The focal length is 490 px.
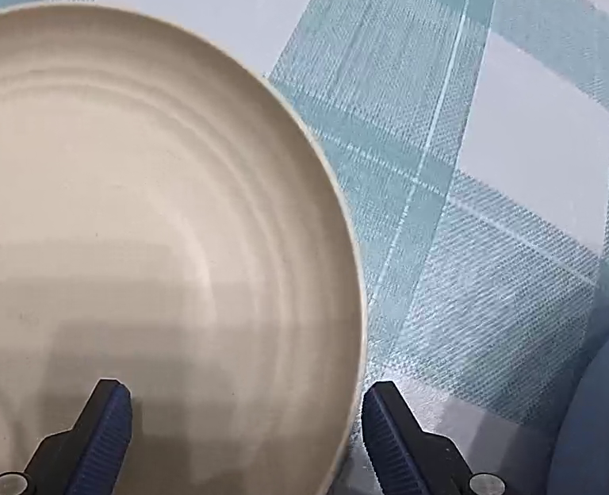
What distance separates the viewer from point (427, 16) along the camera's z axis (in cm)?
18.6

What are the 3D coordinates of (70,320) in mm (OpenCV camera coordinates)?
(-70, 22, 133)

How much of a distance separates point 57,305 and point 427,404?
4.78 inches

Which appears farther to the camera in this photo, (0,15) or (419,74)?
(419,74)

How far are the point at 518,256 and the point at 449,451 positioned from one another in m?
0.10

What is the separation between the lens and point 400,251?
0.16 m

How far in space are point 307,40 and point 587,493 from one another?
0.566ft

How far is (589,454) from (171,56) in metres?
0.17

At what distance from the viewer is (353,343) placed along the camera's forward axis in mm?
128

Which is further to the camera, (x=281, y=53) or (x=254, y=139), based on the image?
(x=281, y=53)

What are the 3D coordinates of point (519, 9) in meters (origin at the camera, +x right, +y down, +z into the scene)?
(0.107, -0.115, 0.200)

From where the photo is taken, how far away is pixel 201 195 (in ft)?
0.48

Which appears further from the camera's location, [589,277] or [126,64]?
[589,277]

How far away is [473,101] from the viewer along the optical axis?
0.18 meters

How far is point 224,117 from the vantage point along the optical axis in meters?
0.14

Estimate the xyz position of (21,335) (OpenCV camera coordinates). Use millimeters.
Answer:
(-86, 26, 129)

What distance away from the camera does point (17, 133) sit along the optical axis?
0.14m

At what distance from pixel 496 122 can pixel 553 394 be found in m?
0.11

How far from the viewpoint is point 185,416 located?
13.2 cm

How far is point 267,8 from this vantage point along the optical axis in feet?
0.56

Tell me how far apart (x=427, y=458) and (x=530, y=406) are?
0.312ft
